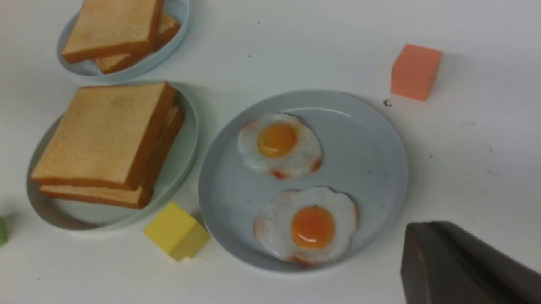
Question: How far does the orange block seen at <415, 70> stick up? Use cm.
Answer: 3.7

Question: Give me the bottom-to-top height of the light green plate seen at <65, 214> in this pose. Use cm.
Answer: 2.1

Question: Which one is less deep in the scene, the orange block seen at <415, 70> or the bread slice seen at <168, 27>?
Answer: orange block

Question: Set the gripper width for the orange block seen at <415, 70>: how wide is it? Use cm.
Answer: 4.1

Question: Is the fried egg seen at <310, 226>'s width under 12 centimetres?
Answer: Yes

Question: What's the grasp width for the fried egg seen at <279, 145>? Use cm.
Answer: 8.0

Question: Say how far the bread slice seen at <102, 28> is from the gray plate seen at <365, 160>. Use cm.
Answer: 37.2

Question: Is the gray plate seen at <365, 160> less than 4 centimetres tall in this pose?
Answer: Yes

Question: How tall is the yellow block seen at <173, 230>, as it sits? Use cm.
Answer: 3.5

